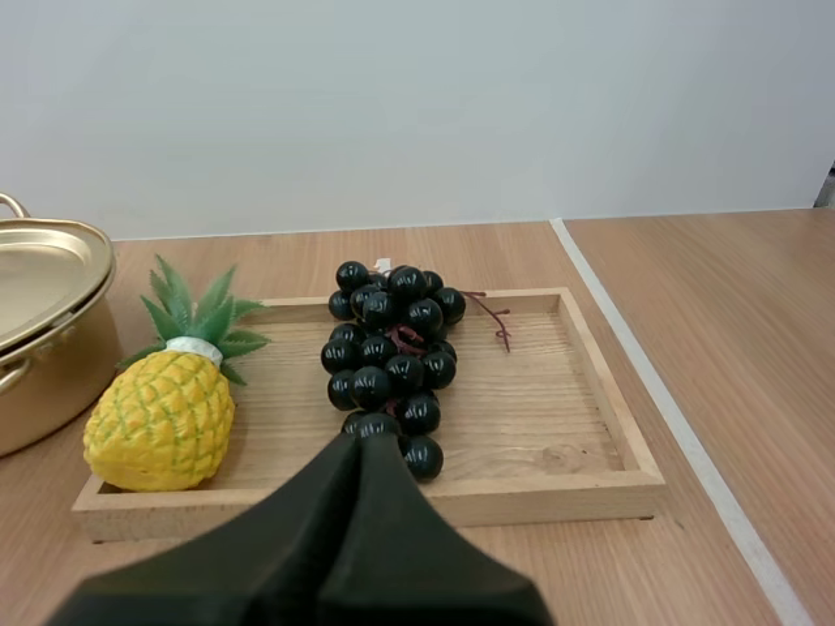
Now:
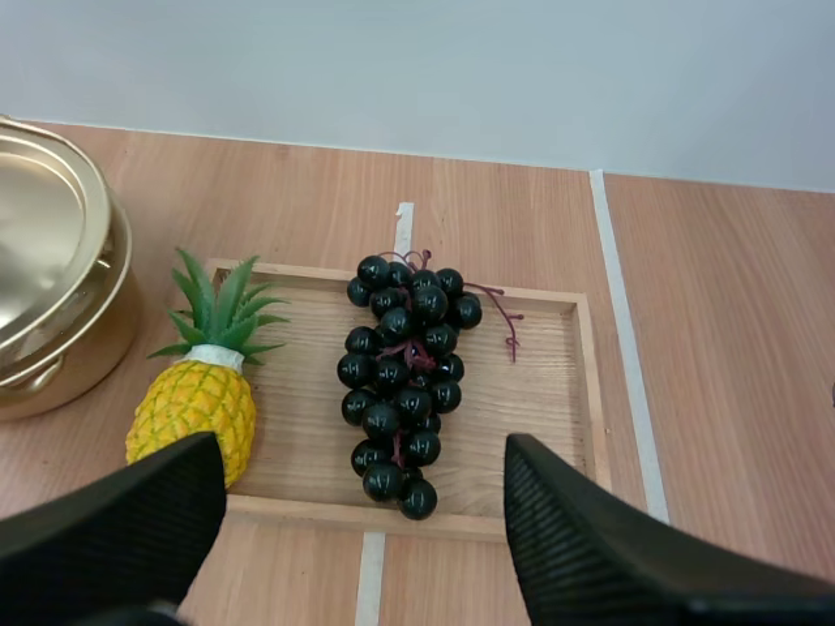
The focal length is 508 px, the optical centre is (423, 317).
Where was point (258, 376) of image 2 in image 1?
[240, 395]
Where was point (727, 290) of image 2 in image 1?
[706, 282]
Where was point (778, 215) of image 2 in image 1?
[732, 229]
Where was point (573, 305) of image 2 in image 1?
[557, 298]
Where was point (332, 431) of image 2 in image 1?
[319, 432]
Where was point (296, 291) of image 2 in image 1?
[279, 326]
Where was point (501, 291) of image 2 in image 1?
[483, 293]
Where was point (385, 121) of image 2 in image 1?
[357, 199]
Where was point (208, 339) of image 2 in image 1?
[183, 332]
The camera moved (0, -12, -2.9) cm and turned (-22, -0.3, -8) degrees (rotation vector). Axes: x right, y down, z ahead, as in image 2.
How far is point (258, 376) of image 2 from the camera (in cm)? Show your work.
In image 1: (240, 395)
Lens distortion: small
Corrected for the turn = (240, 395) rotated by (22, 0.3, 8) degrees = (243, 171)
Disparity in y = 171 - 376 = -205 px
Pixels from centre = 171 - 317 = -146 px
Depth = (focal length * move down - pixels from centre * move ahead) / disparity = (508 * (-12) - (-146) * (-2.9)) / (-205) = (-6096 - 423.4) / (-205) = -6519.4 / (-205) = 31.8 cm
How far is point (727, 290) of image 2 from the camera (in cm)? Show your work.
In image 1: (706, 282)
Lens distortion: small
Corrected for the turn = (706, 282) rotated by (22, 0.3, 8) degrees = (753, 117)
Disparity in y = 117 - 290 = -173 px
Pixels from centre = 117 - 317 = -200 px
Depth = (focal length * move down - pixels from centre * move ahead) / disparity = (508 * (-12) - (-200) * (-2.9)) / (-173) = (-6096 - 580) / (-173) = -6676 / (-173) = 38.6 cm
